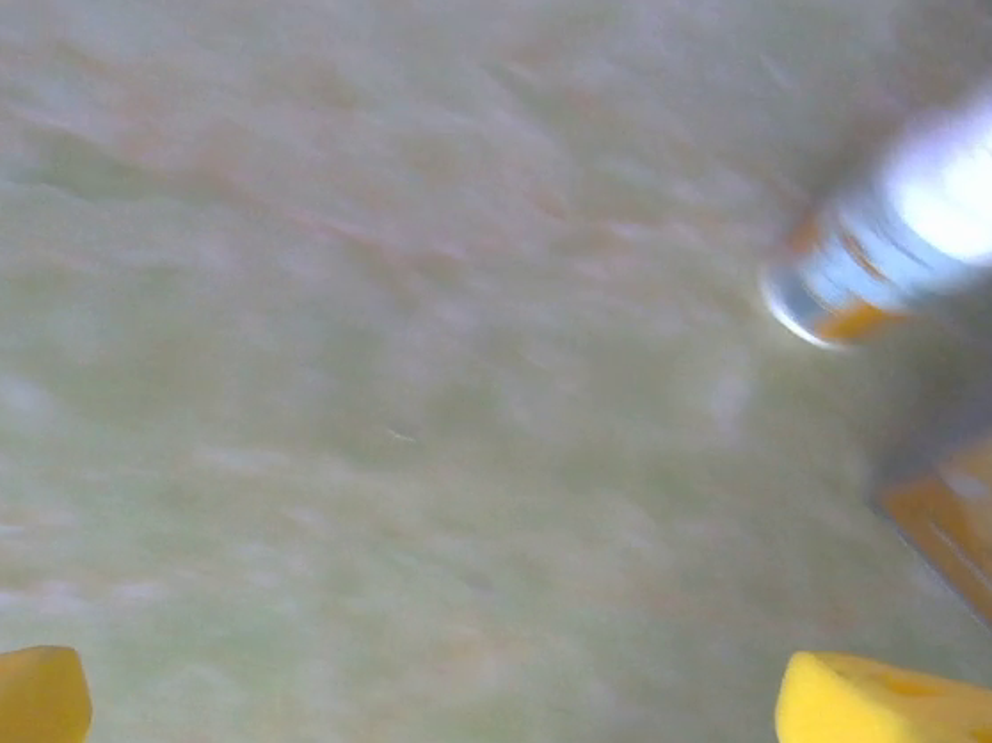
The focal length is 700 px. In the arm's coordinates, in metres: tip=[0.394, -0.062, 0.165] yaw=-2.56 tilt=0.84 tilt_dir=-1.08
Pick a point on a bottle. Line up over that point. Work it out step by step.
Bottle: pixel (882, 246)
Going straight down, the gripper lands at: (385, 648)
Offset right in the image ≈ 0.159 m
Offset up in the image ≈ 0.130 m
Image right, in the arm's axes = (cos(yaw), sin(yaw)) = (cos(-2.56), sin(-2.56)) = (-0.836, -0.549)
Image up, in the arm's axes = (-sin(yaw), cos(yaw)) = (0.549, -0.836)
Move = offset right * image right + offset up * image up = 0.159 * (-0.836, -0.549) + 0.130 * (0.549, -0.836) = (-0.062, -0.196) m
Target = tip + move = (0.394, -0.062) + (-0.062, -0.196) = (0.332, -0.258) m
Distance to move = sqrt((-0.062)^2 + (-0.196)^2) = 0.206 m
Lined up already (within 0.02 m)? 0.206 >= 0.02, so no
